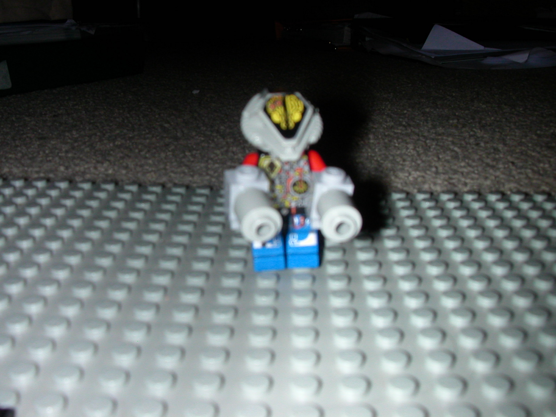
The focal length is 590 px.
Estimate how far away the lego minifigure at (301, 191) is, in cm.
12.7
